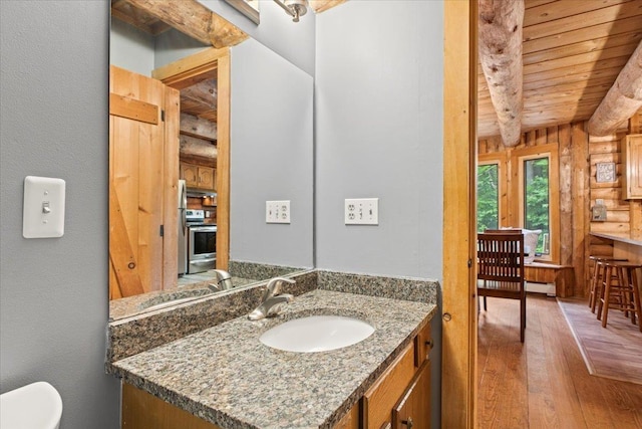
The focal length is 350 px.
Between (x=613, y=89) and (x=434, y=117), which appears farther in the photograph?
(x=613, y=89)

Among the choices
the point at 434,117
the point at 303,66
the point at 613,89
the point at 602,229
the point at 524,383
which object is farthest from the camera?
the point at 602,229

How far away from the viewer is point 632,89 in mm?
3043

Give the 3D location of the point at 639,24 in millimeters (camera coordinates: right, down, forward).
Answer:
(2209, -1315, 2424)

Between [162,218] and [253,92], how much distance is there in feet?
2.22

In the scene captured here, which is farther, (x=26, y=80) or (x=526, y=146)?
(x=526, y=146)

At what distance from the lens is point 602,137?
474 cm

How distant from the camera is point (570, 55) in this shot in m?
2.88

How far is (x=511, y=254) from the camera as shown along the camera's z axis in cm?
324

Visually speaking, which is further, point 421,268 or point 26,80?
point 421,268

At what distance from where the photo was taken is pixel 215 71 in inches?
49.1

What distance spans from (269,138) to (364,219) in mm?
544

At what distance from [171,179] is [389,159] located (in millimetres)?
828

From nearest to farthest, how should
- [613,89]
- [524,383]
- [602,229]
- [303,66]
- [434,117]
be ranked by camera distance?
1. [434,117]
2. [303,66]
3. [524,383]
4. [613,89]
5. [602,229]

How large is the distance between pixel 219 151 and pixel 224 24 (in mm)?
446

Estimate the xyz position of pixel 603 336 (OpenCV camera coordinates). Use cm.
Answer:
(257, 110, 318)

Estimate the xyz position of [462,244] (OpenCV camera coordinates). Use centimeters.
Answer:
(51, 11, 127)

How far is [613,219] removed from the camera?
15.3ft

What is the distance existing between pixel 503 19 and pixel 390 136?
3.91 feet

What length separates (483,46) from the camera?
2.25 meters

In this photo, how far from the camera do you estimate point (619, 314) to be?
12.4ft

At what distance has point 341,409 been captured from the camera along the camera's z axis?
0.63m

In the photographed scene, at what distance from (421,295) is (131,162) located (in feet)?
3.49
